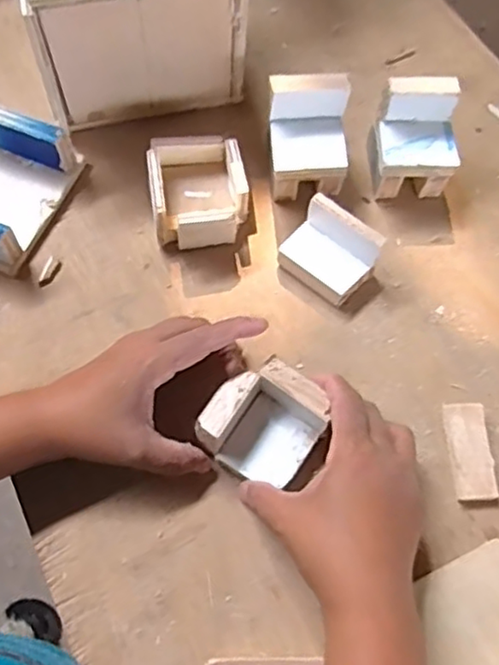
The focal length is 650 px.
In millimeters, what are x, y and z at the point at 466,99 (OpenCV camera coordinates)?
(190, -204, 566)

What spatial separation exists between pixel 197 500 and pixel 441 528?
16.0cm

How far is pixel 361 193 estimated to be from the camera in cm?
53.6

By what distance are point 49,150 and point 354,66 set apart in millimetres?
287

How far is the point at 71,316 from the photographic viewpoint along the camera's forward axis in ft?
1.575

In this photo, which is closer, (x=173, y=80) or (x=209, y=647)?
(x=209, y=647)

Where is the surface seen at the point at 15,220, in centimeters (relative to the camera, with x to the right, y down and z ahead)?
(-18.8, -9.0, 50.9)

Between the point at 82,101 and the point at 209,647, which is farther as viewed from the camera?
the point at 82,101

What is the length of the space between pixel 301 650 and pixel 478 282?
0.292 meters

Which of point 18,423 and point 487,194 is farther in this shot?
point 487,194

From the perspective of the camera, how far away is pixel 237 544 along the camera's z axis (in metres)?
0.422

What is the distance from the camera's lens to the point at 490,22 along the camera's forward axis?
0.773 metres

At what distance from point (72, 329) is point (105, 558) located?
0.164 m

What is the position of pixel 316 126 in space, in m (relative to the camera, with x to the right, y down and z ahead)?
(0.052, -0.161, 0.501)

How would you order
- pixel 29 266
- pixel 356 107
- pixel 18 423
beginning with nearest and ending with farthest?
pixel 18 423 < pixel 29 266 < pixel 356 107

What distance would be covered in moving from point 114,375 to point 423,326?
23.3 cm

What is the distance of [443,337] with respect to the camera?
48.4cm

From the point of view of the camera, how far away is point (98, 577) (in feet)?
1.349

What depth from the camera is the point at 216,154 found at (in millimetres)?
508

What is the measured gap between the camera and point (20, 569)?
42.59 inches

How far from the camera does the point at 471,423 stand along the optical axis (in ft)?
1.473

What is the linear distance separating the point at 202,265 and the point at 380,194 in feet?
0.522

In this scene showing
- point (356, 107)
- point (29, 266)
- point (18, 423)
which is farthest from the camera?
point (356, 107)
